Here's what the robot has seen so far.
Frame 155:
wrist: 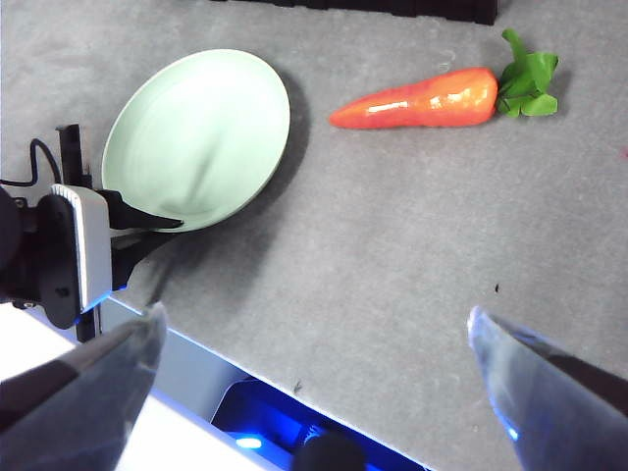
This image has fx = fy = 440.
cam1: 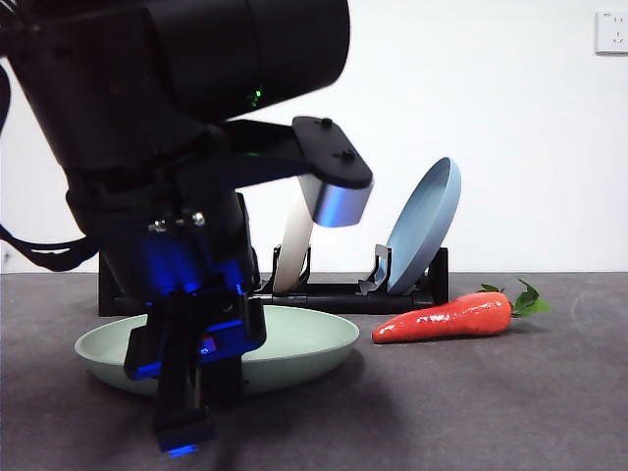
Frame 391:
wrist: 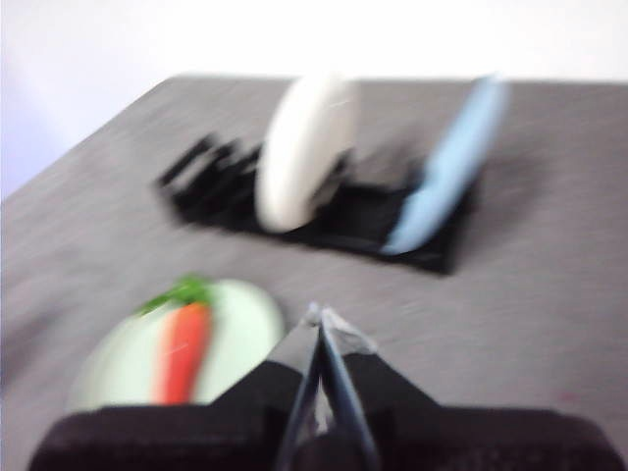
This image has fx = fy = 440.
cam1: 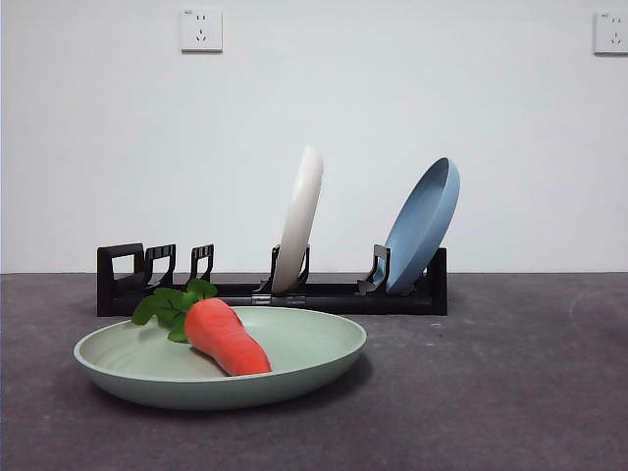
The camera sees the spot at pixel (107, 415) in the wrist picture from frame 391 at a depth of 0.056m.
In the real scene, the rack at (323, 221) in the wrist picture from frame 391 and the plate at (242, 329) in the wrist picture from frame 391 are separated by 0.168m, point to point.
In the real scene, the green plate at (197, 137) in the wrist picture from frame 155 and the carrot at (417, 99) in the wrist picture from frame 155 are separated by 0.225m, point to point.
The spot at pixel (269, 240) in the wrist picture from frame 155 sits 0.385m from the camera.
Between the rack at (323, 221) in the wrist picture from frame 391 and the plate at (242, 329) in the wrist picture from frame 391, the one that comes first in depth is the plate.
